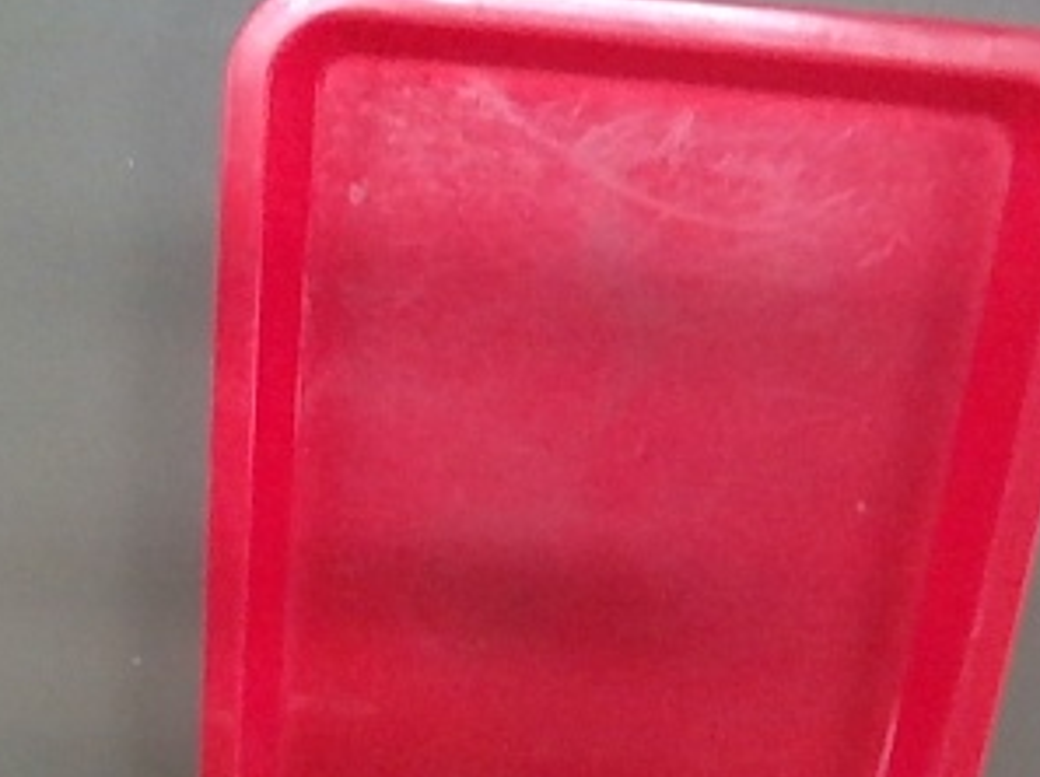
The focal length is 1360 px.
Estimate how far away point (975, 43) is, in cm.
38.9
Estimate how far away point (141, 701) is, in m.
0.500
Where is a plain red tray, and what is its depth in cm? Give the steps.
Pixel: (653, 463)
Edges: (211, 451), (1038, 524)
Span in pixels = √((1038 − 211)² + (524 − 451)²) = 830 px
True span ≈ 26.4 cm
Depth = focal length × true span ÷ span in pixels = 1360 × 26.4 ÷ 830 = 43.3 cm
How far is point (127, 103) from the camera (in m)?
0.433
